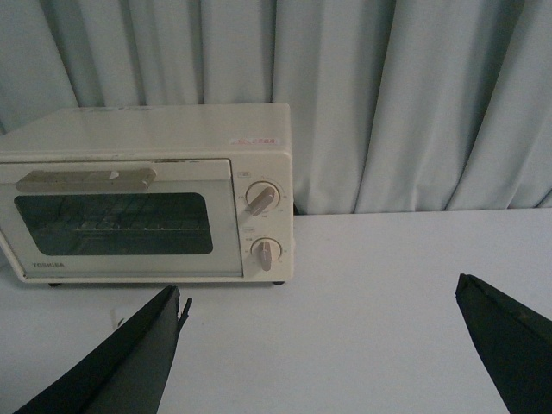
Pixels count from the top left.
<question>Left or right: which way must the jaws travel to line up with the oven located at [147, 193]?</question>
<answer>Left.</answer>
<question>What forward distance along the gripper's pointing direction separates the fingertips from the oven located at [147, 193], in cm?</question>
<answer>Approximately 26.1 cm.</answer>
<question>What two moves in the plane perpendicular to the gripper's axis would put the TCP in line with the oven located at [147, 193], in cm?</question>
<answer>Left: 15.2 cm, down: 10.3 cm.</answer>
